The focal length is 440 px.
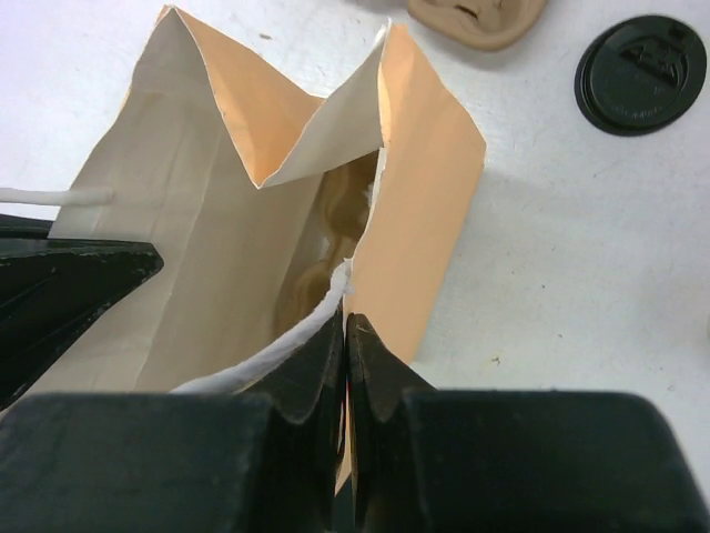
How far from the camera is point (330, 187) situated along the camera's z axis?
1.135 ft

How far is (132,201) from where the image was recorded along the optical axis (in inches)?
6.49

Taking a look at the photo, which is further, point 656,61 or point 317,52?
point 317,52

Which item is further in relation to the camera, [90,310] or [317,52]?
[317,52]

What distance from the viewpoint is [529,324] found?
400mm

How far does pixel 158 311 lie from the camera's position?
0.643 ft

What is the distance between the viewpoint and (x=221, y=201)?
0.20 metres

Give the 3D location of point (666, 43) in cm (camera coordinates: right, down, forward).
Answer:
(23.5, -16.6, 32.4)

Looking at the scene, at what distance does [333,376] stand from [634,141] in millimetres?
369

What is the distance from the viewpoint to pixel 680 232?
35.7 centimetres

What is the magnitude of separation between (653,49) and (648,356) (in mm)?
252

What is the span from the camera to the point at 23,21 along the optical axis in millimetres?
470

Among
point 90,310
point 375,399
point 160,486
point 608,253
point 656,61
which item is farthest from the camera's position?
point 608,253

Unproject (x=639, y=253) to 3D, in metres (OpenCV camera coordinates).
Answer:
(0.244, -0.010, 0.368)

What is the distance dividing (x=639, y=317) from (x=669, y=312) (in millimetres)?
23

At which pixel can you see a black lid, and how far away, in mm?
(641, 72), 333 mm

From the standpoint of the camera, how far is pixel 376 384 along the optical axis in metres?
0.08

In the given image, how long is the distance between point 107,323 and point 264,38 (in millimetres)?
332
